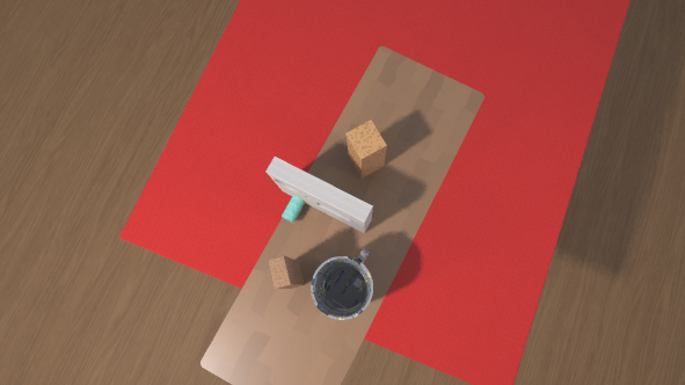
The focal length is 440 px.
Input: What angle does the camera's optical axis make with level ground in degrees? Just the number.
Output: 78
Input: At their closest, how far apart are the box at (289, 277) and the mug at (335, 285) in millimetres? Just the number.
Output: 25
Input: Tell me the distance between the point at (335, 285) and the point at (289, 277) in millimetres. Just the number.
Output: 146
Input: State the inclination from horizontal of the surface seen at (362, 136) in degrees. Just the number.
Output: 0
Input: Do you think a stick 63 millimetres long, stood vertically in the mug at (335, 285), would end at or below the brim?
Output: yes
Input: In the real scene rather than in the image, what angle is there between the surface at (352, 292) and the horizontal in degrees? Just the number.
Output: 0
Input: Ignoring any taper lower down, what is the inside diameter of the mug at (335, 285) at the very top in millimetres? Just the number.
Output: 83
